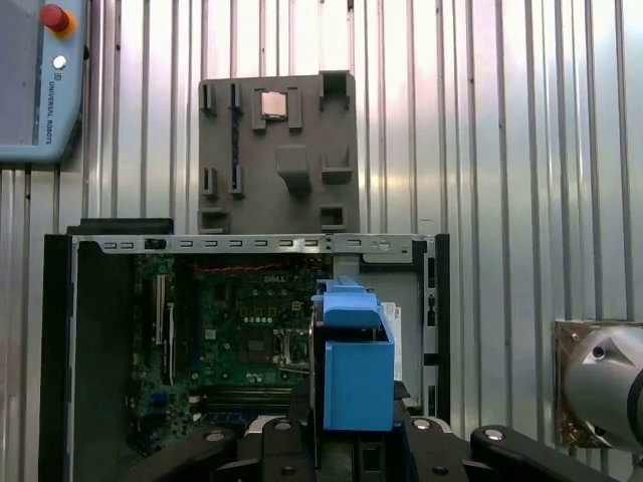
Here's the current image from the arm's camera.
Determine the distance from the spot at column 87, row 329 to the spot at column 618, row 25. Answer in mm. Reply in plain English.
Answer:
My estimate is 746 millimetres.
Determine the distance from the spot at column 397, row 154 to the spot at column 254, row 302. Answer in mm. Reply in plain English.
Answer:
My estimate is 268 millimetres.
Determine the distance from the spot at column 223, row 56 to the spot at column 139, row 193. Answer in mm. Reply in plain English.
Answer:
My estimate is 217 millimetres.
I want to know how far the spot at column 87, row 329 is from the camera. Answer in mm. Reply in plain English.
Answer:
About 379 millimetres from the camera.
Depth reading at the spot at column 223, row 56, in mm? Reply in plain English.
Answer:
539 millimetres from the camera.
